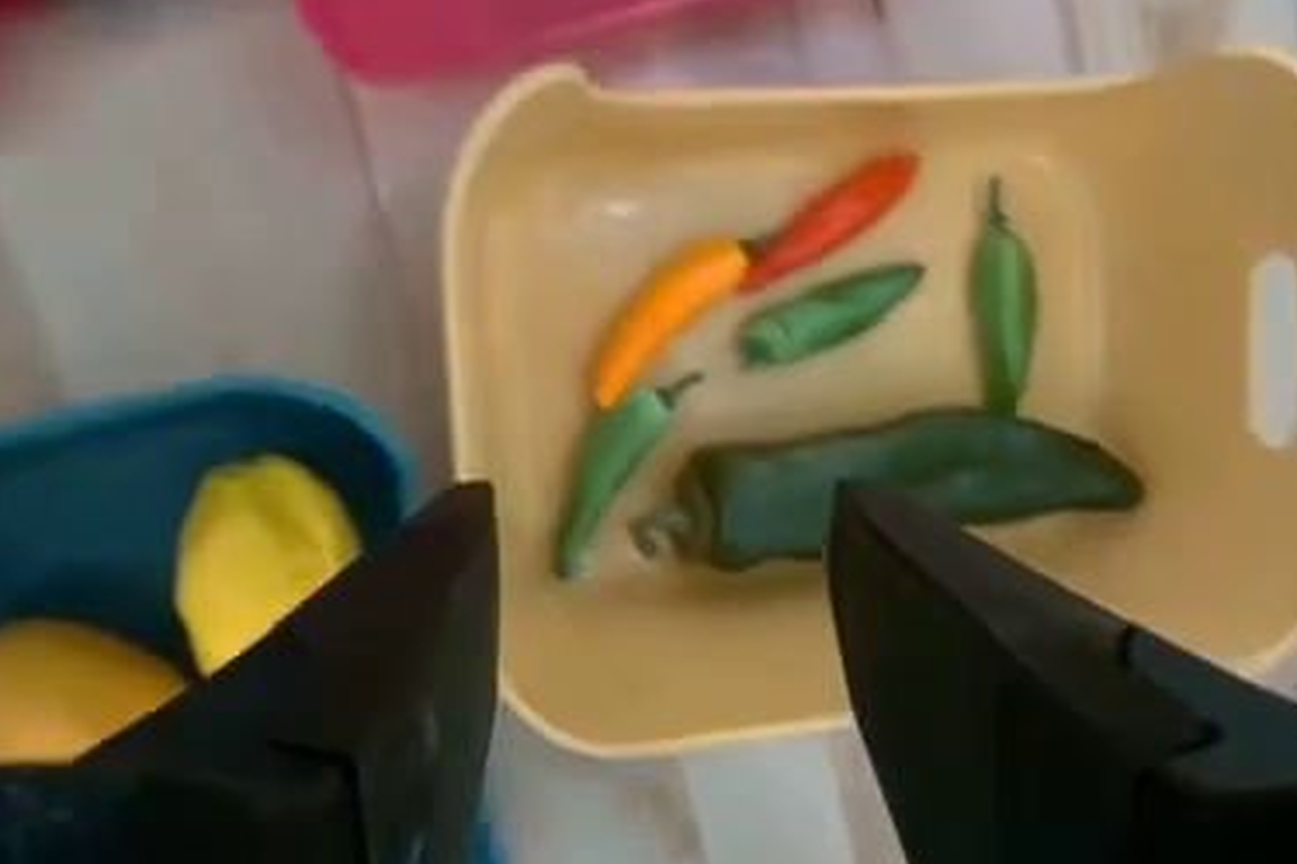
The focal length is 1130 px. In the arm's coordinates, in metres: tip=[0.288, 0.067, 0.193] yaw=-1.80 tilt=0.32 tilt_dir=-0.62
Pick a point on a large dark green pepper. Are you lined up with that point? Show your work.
Large dark green pepper: pixel (997, 470)
Going straight down, the gripper lands at: (511, 369)
Error right in the image ≈ 0.127 m
Error up in the image ≈ -0.026 m
Image right, in the arm's axes = (cos(yaw), sin(yaw)) = (cos(-1.80), sin(-1.80)) = (-0.227, -0.974)
Image up, in the arm's axes = (-sin(yaw), cos(yaw)) = (0.974, -0.227)
Move = error right × image right + error up × image up = 0.127 × (-0.227, -0.974) + (-0.026) × (0.974, -0.227) = (-0.054, -0.118) m
Goal = tip + move = (0.288, 0.067) + (-0.054, -0.118) = (0.234, -0.051) m
Distance to move = √((-0.054)² + (-0.118)²) = 0.130 m
Lined up (within 0.02 m)? 0.130 ≥ 0.02, so no
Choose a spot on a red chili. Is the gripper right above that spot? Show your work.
Red chili: pixel (865, 196)
Going straight down, the gripper lands at: (511, 369)
Error right in the image ≈ 0.094 m
Error up in the image ≈ 0.047 m
Image right, in the arm's axes = (cos(yaw), sin(yaw)) = (cos(-1.80), sin(-1.80)) = (-0.227, -0.974)
Image up, in the arm's axes = (-sin(yaw), cos(yaw)) = (0.974, -0.227)
Move = error right × image right + error up × image up = 0.094 × (-0.227, -0.974) + 0.047 × (0.974, -0.227) = (0.024, -0.102) m
Goal = tip + move = (0.288, 0.067) + (0.024, -0.102) = (0.312, -0.035) m
Distance to move = √(0.024² + (-0.102)²) = 0.105 m
Lined up (within 0.02 m)? 0.105 ≥ 0.02, so no
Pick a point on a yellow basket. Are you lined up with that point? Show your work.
Yellow basket: pixel (1180, 168)
Going straight down, the gripper lands at: (511, 369)
Error right in the image ≈ 0.165 m
Error up in the image ≈ 0.053 m
Image right, in the arm's axes = (cos(yaw), sin(yaw)) = (cos(-1.80), sin(-1.80)) = (-0.227, -0.974)
Image up, in the arm's axes = (-sin(yaw), cos(yaw)) = (0.974, -0.227)
Move = error right × image right + error up × image up = 0.165 × (-0.227, -0.974) + 0.053 × (0.974, -0.227) = (0.014, -0.173) m
Goal = tip + move = (0.288, 0.067) + (0.014, -0.173) = (0.302, -0.106) m
Distance to move = √(0.014² + (-0.173)²) = 0.174 m
Lined up (within 0.02 m)? 0.174 ≥ 0.02, so no
